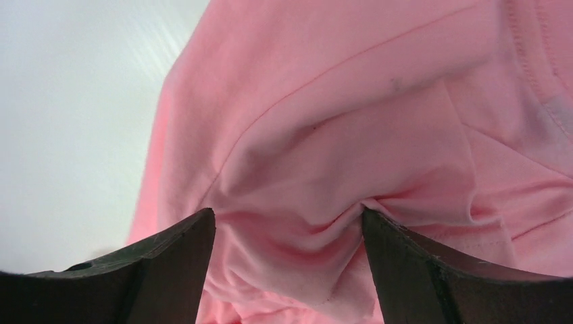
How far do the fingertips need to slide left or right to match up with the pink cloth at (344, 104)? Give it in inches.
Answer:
0.9 in to the right
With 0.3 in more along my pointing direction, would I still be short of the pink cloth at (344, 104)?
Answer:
yep
